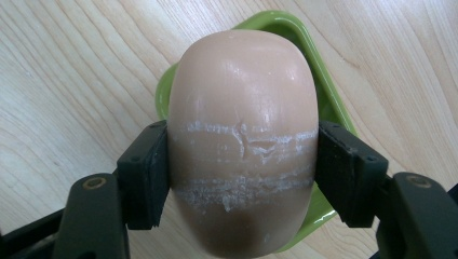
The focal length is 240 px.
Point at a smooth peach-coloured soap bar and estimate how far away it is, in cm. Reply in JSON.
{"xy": [242, 122], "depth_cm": 7.1}
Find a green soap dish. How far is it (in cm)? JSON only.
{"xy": [275, 22], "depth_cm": 12.5}
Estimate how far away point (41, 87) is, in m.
0.138
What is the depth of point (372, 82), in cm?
18.6
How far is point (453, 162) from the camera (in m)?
0.218
